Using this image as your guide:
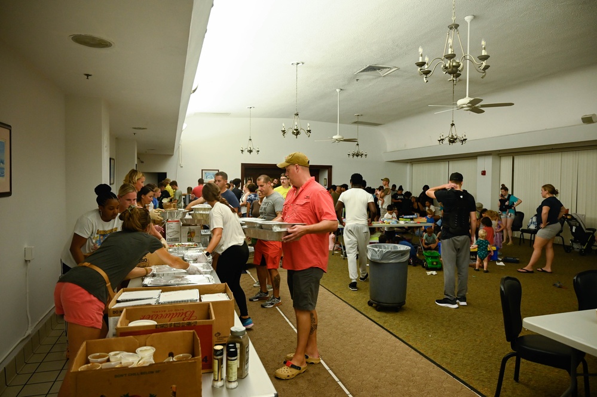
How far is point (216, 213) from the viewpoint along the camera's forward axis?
11.5ft

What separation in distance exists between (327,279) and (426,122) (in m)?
9.59

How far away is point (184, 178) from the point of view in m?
14.3

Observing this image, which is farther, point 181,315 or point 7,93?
point 7,93

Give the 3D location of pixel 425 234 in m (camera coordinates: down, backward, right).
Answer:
(0.75, -7.81, 2.59)

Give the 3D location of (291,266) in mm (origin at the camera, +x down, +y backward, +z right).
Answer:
(510, -2857, -54)

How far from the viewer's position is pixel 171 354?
1431 mm

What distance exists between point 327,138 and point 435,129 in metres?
4.31

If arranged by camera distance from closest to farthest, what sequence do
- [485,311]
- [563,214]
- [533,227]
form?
[485,311]
[563,214]
[533,227]

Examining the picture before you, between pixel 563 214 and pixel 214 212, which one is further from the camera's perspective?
pixel 563 214

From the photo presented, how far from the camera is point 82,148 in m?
4.72

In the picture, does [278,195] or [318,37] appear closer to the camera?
[278,195]

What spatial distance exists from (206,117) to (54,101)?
1035 cm

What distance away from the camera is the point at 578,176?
33.4ft

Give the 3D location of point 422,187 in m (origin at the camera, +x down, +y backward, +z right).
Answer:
(-0.47, -16.55, 5.36)

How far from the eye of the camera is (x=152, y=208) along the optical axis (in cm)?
488

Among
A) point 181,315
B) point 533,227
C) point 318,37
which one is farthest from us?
point 533,227

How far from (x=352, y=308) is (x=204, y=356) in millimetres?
3385

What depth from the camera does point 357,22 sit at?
6.00 m

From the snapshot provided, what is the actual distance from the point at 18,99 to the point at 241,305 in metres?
2.69

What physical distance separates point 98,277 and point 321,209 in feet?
4.95

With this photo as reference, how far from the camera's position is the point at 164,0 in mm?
2193

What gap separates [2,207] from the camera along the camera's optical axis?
114 inches
